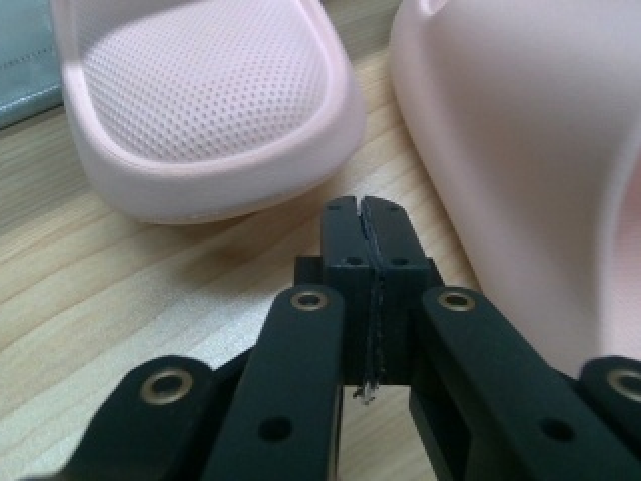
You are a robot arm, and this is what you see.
When the point at (x=483, y=349) and the point at (x=173, y=143) are compared by distance to the camera, the closer is the point at (x=483, y=349).
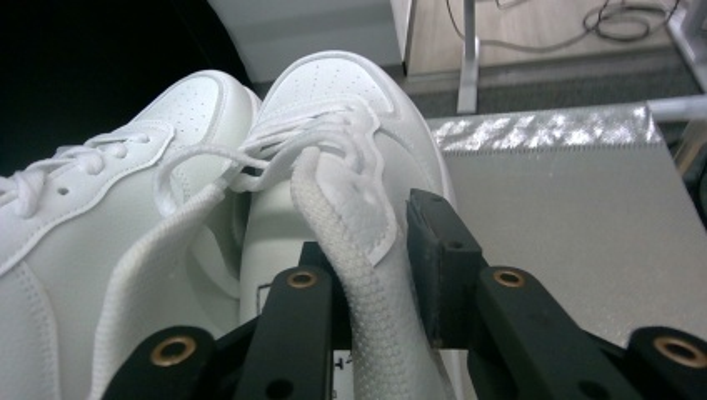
When the point at (x=599, y=195) and the point at (x=617, y=32) are compared by distance to the camera, the closer is the point at (x=599, y=195).
